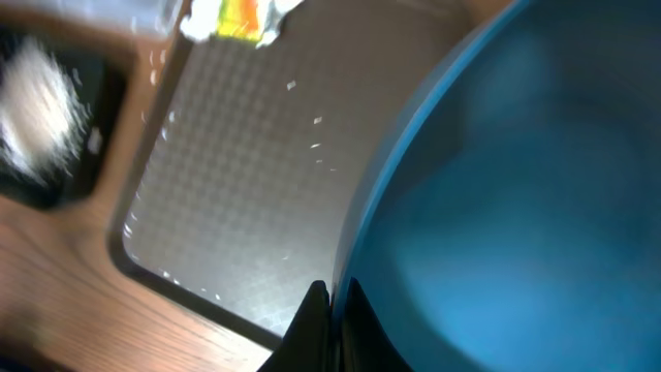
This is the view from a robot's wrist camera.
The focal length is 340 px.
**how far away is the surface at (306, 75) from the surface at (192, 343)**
roughly 33.0 centimetres

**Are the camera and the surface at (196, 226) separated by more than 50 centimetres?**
no

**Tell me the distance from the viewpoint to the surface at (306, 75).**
It's 36.4 centimetres away.

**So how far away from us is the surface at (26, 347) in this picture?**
It's about 41.9 centimetres away.

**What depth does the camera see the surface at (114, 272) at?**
Roughly 39.9 centimetres.

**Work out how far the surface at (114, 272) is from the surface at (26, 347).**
It comes to 16.0 centimetres.

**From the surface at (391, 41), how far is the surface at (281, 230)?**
I'd say 23.3 centimetres.

